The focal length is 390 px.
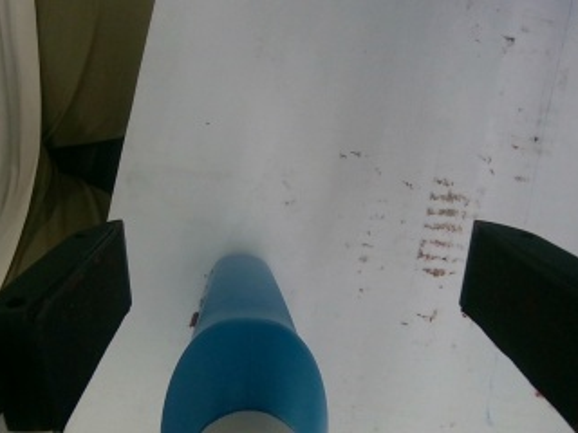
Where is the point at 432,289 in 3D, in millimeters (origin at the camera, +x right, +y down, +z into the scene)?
(106, 54, 300)

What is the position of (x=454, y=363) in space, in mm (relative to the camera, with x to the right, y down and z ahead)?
(123, 110, 304)

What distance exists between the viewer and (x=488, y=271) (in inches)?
3.68

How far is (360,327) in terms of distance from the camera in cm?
29.4

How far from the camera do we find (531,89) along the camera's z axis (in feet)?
1.01

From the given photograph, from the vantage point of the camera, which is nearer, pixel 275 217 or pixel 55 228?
pixel 275 217

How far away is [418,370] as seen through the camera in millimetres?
300

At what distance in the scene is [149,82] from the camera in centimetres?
27.0

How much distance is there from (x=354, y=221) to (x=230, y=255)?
3.70 inches

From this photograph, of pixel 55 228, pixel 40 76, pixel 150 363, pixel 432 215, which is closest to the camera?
pixel 150 363

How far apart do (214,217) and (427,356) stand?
189mm

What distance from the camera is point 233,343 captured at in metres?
0.12

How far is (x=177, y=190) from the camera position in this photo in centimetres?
27.5

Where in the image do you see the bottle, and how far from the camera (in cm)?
(241, 359), 11.4 cm

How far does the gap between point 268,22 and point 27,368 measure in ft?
0.91

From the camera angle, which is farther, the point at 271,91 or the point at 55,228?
the point at 55,228

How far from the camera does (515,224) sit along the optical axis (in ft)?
1.01

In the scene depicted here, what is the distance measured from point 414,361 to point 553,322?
0.24 m
